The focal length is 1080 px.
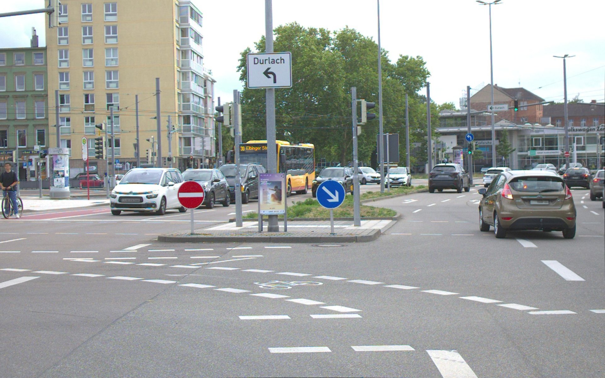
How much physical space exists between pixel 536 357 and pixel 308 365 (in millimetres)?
1931

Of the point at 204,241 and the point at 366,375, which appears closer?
the point at 366,375

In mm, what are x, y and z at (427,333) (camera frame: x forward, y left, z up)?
(9946, -1168, -1353)

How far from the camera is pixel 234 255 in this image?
61.7 ft

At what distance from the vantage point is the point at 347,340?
945 centimetres

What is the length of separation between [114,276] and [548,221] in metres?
10.3

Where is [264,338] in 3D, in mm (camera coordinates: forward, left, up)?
(9673, 326, -1361)

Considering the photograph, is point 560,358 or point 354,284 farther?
point 354,284

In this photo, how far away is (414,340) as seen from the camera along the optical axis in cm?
952

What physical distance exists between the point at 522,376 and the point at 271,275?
740 cm

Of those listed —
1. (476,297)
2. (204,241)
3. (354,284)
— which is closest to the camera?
(476,297)

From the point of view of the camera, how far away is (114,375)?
790 cm

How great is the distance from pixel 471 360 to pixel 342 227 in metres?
17.7

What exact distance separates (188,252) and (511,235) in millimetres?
7055

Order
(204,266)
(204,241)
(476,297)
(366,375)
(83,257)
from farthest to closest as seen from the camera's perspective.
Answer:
(204,241), (83,257), (204,266), (476,297), (366,375)

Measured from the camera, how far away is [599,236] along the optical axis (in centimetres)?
2351

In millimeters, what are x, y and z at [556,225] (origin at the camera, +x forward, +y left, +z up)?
(22002, -5207, -823)

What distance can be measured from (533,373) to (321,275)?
7160 millimetres

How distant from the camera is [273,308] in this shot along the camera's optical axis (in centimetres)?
1157

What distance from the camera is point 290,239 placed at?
2164 cm

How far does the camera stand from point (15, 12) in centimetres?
2839

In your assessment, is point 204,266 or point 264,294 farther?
point 204,266

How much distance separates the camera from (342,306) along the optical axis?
11.8 metres
